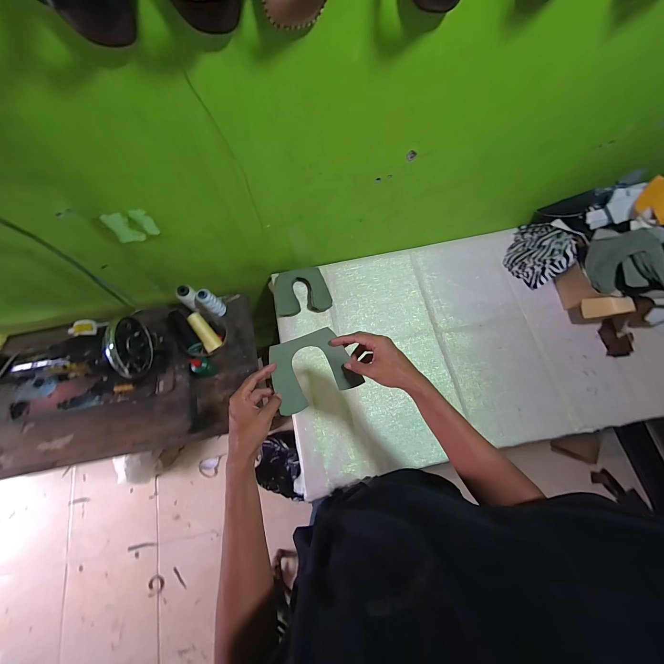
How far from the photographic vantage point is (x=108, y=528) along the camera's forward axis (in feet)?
4.385

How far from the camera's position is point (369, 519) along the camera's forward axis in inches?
15.32

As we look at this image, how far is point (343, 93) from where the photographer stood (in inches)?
17.45

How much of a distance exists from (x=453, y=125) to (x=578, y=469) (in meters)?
1.580

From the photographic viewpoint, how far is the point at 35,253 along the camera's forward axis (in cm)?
63.8

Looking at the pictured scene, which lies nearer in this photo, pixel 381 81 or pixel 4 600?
pixel 381 81

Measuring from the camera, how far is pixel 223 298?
0.869m

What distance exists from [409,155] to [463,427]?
513 mm

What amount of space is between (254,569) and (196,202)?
636mm

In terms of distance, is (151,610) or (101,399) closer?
(101,399)

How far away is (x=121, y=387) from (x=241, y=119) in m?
0.700

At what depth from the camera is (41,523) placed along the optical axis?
4.409 ft

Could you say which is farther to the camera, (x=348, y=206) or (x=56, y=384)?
(x=56, y=384)

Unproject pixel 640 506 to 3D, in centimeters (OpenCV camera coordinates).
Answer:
(133.0, 75.4, 125.9)

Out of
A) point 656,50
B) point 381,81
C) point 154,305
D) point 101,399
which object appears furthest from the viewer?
point 154,305

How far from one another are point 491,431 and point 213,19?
908mm

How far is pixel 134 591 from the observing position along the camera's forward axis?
1.235 m

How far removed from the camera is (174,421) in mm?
747

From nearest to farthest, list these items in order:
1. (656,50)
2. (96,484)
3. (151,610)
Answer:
(656,50) → (151,610) → (96,484)

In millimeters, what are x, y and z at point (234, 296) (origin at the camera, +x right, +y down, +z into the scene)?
(-291, -106, 870)

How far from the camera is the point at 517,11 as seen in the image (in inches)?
15.07

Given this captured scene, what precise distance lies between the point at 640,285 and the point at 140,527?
6.509 feet

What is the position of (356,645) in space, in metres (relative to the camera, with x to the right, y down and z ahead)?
(0.017, 0.223, 0.208)
